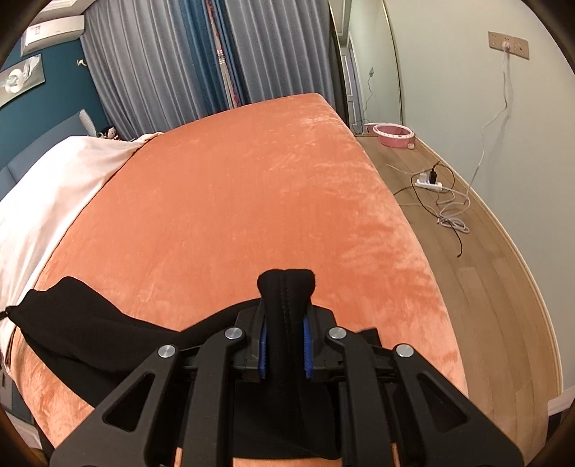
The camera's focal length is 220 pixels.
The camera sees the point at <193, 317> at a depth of 0.24 meters.
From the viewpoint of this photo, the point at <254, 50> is 1.23 meters away.
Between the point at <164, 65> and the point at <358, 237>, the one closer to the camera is the point at <358, 237>.
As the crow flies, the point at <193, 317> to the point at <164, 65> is 2.08 meters.
